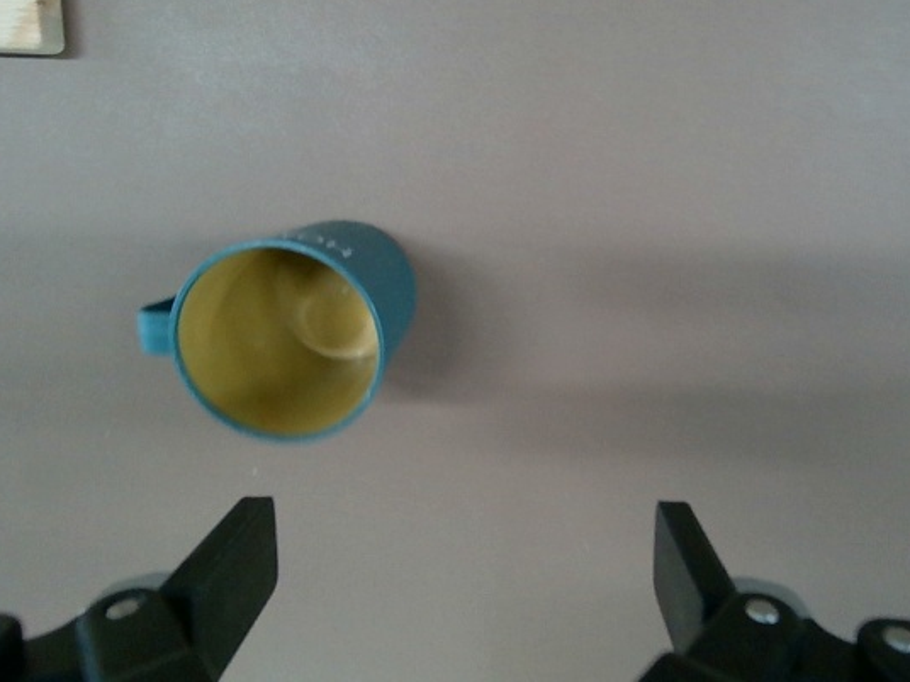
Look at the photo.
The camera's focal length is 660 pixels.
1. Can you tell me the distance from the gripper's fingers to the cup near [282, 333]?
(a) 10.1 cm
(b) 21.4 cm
(b) 21.4 cm
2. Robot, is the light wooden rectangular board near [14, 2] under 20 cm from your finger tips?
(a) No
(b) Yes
(a) No
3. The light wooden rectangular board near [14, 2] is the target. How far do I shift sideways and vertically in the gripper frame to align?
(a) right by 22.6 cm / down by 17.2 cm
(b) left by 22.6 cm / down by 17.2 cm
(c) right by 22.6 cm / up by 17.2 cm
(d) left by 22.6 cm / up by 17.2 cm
(d) left by 22.6 cm / up by 17.2 cm
